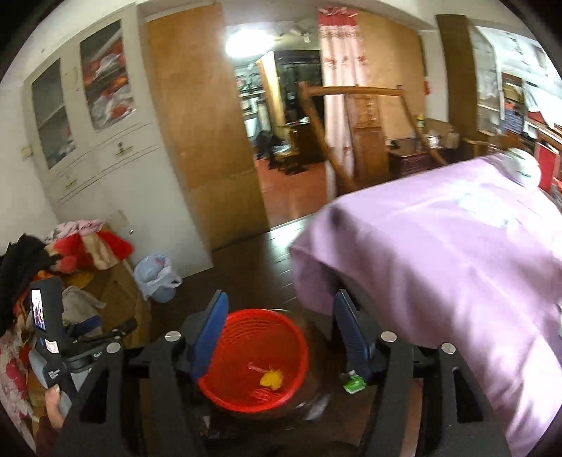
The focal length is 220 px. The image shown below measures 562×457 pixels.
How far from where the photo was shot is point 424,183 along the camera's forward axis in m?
0.332

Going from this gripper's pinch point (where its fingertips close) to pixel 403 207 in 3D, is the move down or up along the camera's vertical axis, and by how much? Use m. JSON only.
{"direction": "up", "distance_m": 0.083}

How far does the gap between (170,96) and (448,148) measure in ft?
8.012

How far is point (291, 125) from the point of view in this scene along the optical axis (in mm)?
3060

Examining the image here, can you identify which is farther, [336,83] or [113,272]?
[336,83]

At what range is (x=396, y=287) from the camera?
19.8 centimetres

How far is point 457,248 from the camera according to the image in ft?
0.649

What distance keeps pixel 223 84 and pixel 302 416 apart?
5.620ft

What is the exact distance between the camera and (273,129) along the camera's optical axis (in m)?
3.519

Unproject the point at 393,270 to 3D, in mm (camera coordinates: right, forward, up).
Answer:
(117, 205, -33)

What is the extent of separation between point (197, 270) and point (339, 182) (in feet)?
3.615

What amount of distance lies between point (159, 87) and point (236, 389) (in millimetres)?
1594

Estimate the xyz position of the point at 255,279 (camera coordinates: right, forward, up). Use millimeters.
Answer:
(-165, 1293, -243)

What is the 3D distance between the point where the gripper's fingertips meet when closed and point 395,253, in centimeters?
14.8

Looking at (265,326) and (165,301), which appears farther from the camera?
(165,301)

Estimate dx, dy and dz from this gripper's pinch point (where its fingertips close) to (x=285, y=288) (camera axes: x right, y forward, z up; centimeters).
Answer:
(1.4, 108.2, -23.9)

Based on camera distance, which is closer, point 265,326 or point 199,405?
point 265,326

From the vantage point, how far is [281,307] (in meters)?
1.102

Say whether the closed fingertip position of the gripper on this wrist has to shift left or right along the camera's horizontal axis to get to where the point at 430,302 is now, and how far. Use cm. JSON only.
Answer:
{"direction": "right", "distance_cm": 13.8}

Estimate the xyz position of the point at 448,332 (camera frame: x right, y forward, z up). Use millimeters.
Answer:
(147, 137, -82)

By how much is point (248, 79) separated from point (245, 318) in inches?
187.92

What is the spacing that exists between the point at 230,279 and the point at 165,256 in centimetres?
43.9

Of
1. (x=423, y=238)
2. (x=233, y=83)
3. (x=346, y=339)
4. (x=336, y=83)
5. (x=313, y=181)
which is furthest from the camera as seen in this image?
(x=313, y=181)

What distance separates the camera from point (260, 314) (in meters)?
0.415

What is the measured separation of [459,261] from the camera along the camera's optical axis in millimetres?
182

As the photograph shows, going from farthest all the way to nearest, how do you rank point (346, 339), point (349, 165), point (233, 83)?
point (349, 165) > point (233, 83) > point (346, 339)

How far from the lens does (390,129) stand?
1.775 m
